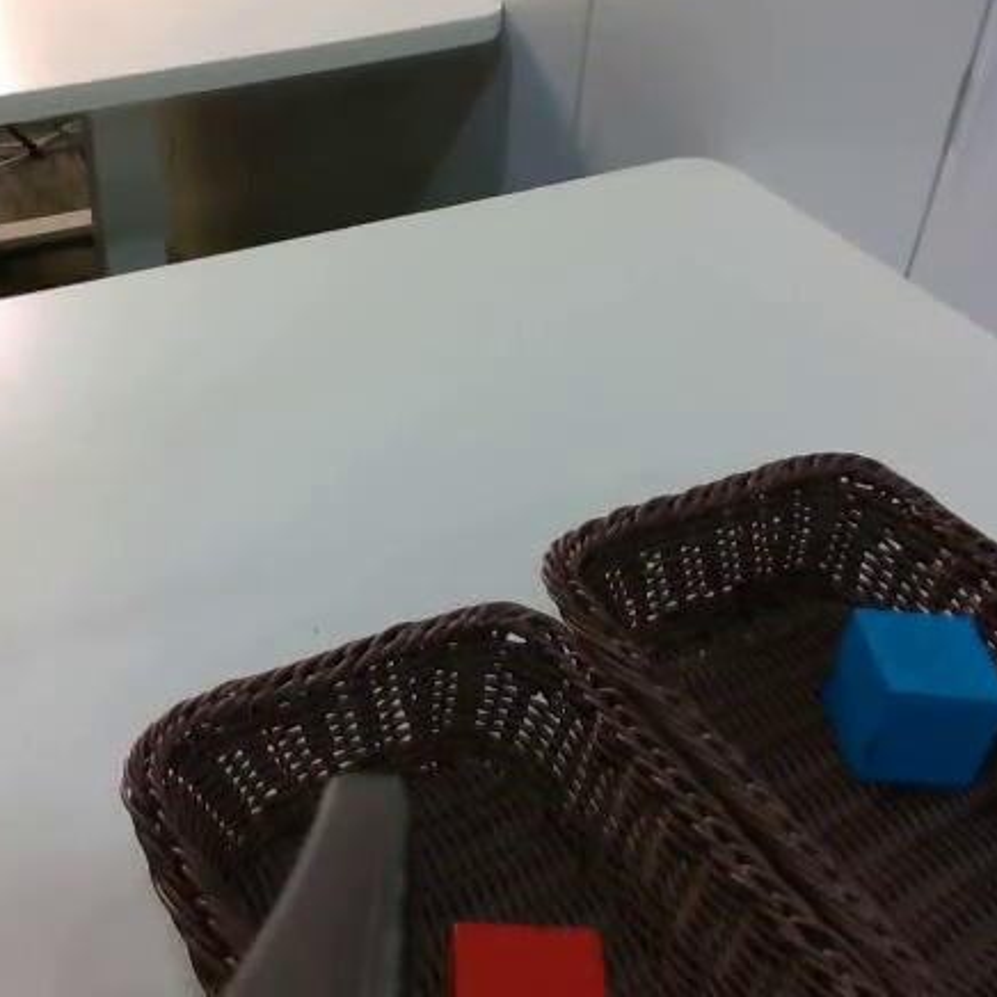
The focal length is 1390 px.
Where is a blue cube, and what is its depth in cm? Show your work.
Position in the image: (918, 696)
Opposite edges: (909, 784), (923, 613)
Apparent size = √((923 - 909)² + (784 - 613)²) = 172 px
True size ≈ 6.9 cm
Depth = focal length × true size / apparent size = 1390 × 6.9 / 172 = 55.8 cm
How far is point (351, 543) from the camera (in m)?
0.709
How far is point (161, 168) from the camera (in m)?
1.300
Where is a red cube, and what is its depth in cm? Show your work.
Position in the image: (529, 963)
Opposite edges: (451, 959), (602, 959)
Apparent size = 602 - 451 = 151 px
True size ≈ 4.9 cm
Depth = focal length × true size / apparent size = 1390 × 4.9 / 151 = 45.1 cm
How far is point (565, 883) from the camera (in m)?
0.538
